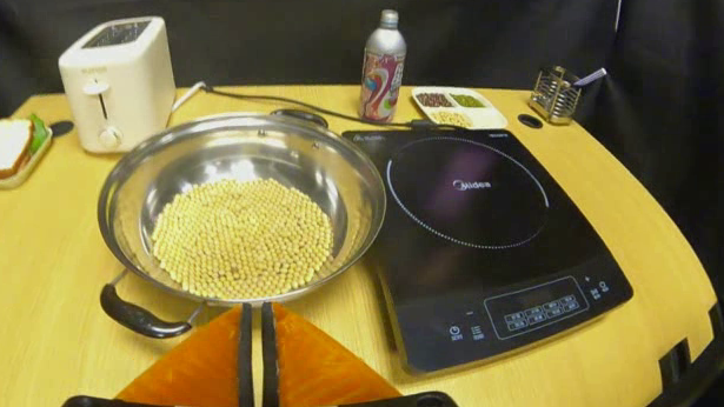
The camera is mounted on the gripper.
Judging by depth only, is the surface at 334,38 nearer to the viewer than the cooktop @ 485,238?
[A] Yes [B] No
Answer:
[B] No
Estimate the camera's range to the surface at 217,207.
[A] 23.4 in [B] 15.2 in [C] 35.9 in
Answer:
[B] 15.2 in
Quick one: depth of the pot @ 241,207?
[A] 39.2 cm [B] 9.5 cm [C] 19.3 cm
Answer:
[A] 39.2 cm
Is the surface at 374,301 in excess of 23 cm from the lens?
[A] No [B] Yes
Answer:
[B] Yes
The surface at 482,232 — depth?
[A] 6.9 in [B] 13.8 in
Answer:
[B] 13.8 in
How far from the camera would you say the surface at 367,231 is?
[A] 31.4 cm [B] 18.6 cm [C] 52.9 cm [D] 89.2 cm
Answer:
[A] 31.4 cm
